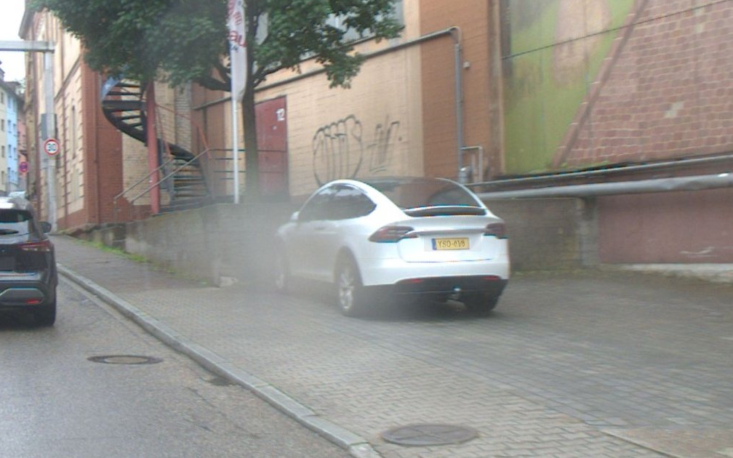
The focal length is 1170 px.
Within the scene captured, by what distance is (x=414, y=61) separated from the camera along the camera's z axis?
26.2 m

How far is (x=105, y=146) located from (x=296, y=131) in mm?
7865

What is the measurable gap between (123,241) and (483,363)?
69.1 feet

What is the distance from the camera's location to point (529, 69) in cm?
2338

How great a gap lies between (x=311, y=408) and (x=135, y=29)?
40.3 ft

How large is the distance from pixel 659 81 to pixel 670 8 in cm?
117

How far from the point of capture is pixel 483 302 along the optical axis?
14.3m

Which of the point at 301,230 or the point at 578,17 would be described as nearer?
the point at 301,230

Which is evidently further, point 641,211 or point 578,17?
point 578,17

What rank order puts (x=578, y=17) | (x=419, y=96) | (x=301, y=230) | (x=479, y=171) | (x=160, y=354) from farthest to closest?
(x=419, y=96) > (x=479, y=171) > (x=578, y=17) > (x=301, y=230) > (x=160, y=354)

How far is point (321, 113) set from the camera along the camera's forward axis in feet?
97.8

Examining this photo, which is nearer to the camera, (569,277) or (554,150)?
(569,277)

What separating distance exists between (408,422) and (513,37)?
15.9 meters

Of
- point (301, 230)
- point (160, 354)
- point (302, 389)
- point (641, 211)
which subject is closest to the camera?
point (302, 389)

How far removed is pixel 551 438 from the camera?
327 inches

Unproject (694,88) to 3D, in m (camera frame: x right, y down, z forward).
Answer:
(5.34, -2.20, 19.86)

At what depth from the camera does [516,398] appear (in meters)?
9.76

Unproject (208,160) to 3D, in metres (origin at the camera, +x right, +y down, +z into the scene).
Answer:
(-4.06, -1.68, 29.85)

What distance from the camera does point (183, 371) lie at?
39.2 feet

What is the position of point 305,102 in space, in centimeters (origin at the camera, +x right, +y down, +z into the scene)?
(-161, -313, 3047)

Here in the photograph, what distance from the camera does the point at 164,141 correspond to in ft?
120

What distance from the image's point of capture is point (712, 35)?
63.8ft

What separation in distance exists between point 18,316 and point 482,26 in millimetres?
13211
